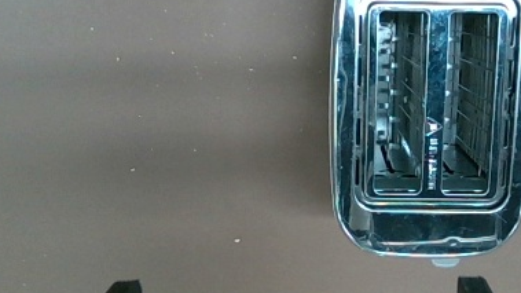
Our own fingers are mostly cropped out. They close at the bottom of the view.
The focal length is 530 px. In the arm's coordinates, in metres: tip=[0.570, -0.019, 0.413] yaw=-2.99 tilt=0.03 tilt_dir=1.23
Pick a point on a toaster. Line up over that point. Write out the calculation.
Toaster: pixel (436, 127)
Where the gripper would land: (327, 93)
Gap right in the picture ~ 0.086 m
Gap up in the picture ~ -0.001 m
Picture right, in the arm's axes = (cos(yaw), sin(yaw)) = (cos(-2.99), sin(-2.99)) = (-0.989, -0.151)
Picture up, in the arm's axes = (-sin(yaw), cos(yaw)) = (0.151, -0.989)
Move = gap right * picture right + gap up * picture up = 0.086 * (-0.989, -0.151) + (-0.001) * (0.151, -0.989) = (-0.085, -0.012) m
Goal = tip + move = (0.570, -0.019) + (-0.085, -0.012) = (0.485, -0.031) m
Distance to move = sqrt((-0.085)**2 + (-0.012)**2) = 0.086 m
Lined up before the move (within 0.02 m)? 0.086 >= 0.02, so no
